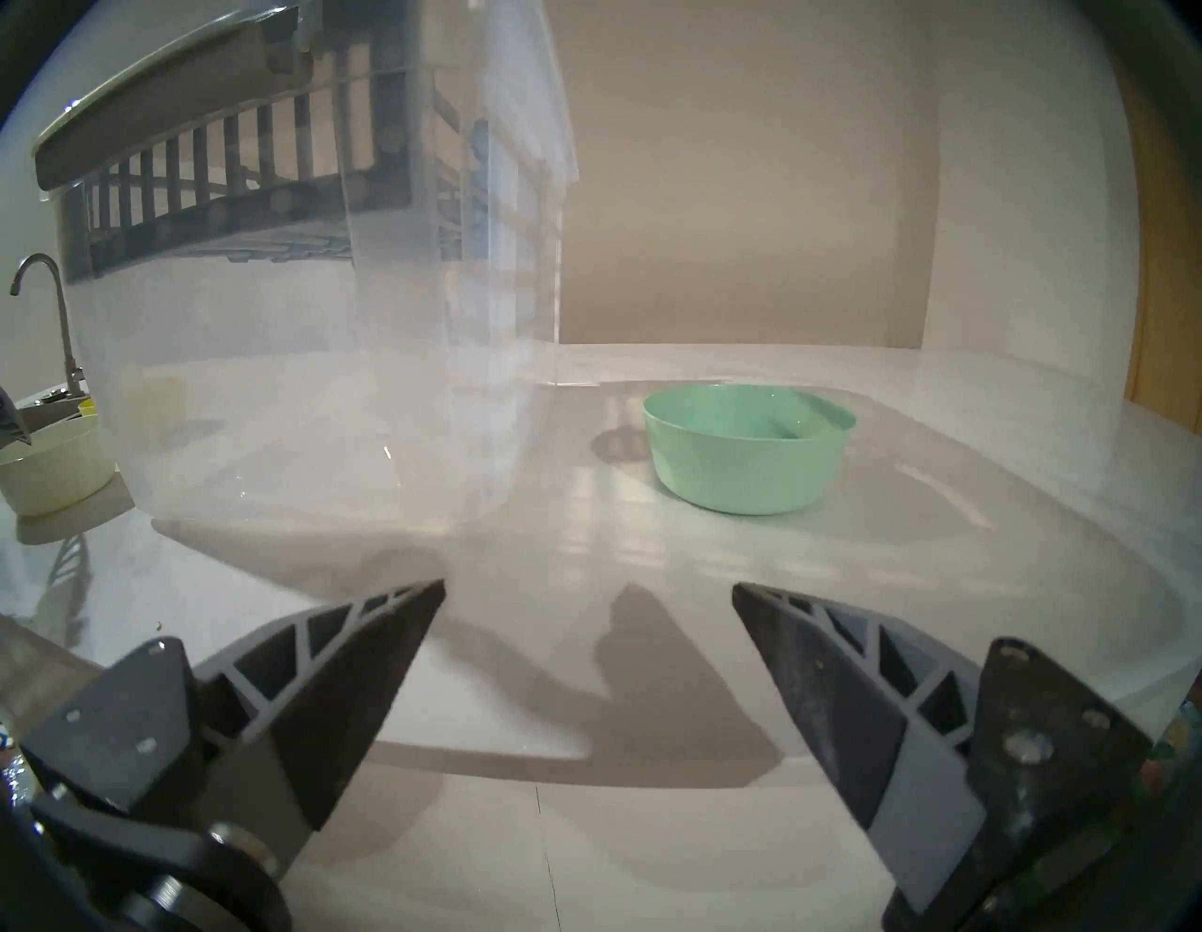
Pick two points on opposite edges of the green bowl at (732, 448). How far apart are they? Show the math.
True size: about 9.7 cm
Edge pixels: (651, 449), (844, 449)
Size in the image = 844 - 651 = 193 px
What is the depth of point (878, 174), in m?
0.977
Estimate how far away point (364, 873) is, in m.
0.084
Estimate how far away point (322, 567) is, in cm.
19.3
